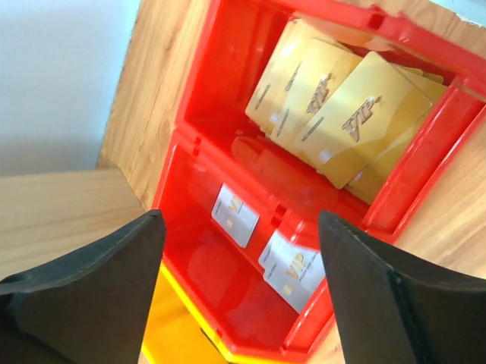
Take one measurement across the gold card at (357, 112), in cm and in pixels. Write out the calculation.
Physical size ≈ 5.3 cm
Edge pixels: (334, 92), (390, 142)
Size in pixels = √((390 − 334)² + (142 − 92)²) = 75 px
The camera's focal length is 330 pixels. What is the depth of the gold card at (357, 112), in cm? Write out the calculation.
Distance = focal length × physical size / size in pixels = 330 × 5.3 / 75 = 23.3 cm
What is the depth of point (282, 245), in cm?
29.3
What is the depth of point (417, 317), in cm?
6.6
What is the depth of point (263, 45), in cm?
26.9
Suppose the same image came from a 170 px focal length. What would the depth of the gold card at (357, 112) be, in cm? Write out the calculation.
Distance = focal length × physical size / size in pixels = 170 × 5.3 / 75 = 12.0 cm
